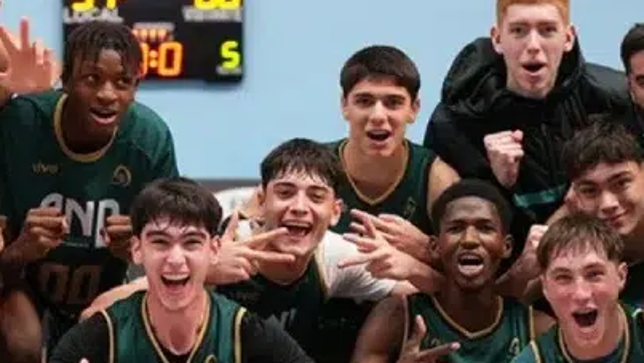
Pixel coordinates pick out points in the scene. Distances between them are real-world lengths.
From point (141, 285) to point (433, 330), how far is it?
0.84m

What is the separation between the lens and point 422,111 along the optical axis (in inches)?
523

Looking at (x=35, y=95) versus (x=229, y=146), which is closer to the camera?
(x=35, y=95)

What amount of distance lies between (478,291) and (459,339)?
5.8 inches

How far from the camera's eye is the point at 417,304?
591 centimetres

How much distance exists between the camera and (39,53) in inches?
235

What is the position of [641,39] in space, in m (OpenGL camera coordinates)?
(0.95, 0.42, -6.26)

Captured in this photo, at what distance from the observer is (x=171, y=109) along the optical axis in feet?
43.8

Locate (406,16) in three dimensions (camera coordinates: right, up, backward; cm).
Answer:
(54, 106, -1345)

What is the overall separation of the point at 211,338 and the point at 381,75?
1132 mm

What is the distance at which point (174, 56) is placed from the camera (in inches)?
518

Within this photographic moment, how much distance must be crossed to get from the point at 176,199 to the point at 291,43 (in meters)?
8.18

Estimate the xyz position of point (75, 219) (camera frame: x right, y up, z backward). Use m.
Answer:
(-0.74, -0.11, -6.17)

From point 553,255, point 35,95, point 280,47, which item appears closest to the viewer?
point 553,255

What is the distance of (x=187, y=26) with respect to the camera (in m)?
13.2

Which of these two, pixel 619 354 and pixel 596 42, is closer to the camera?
pixel 619 354

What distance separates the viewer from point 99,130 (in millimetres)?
6127

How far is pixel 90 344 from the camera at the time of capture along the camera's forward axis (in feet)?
17.7

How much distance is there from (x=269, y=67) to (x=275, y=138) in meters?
0.46

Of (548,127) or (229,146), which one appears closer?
(548,127)

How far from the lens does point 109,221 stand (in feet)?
20.1

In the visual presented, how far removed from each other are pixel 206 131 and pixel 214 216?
8103 millimetres

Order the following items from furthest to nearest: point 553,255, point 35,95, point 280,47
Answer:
point 280,47 > point 35,95 > point 553,255
